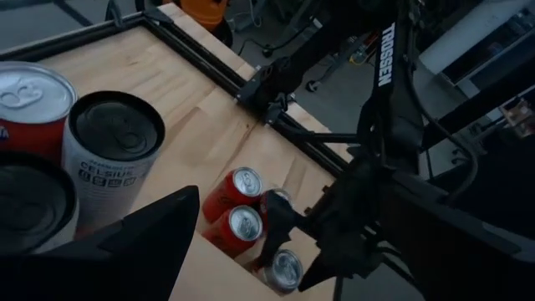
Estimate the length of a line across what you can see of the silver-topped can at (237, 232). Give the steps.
Actual span ≈ 6.3 cm
Edge pixels: (221, 215), (251, 247)
Span in pixels = √((251 − 221)² + (247 − 215)²) = 44 px
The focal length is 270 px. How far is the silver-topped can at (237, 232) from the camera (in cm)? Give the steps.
Depth = focal length × actual span / span in pixels = 270 × 6.3 / 44 = 38.7 cm
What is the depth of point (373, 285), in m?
1.758
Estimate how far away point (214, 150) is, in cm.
59.8
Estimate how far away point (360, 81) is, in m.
3.697
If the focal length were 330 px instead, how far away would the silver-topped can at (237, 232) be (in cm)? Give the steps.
Depth = focal length × actual span / span in pixels = 330 × 6.3 / 44 = 47.2 cm
